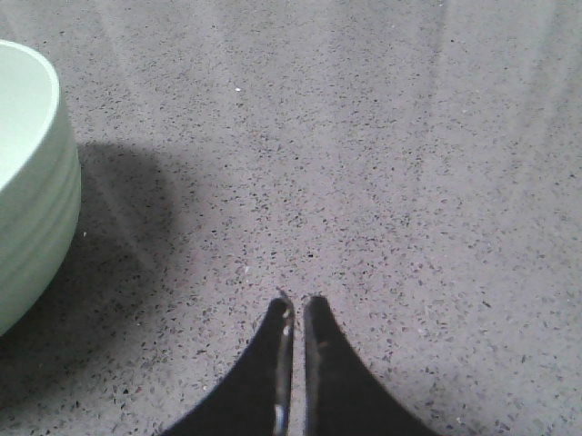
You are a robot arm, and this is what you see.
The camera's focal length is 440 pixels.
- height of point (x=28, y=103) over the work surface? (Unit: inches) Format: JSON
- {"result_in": 2.8}
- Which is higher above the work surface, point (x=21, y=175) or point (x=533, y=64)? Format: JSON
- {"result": "point (x=21, y=175)"}
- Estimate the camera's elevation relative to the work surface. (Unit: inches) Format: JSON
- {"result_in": 7.6}
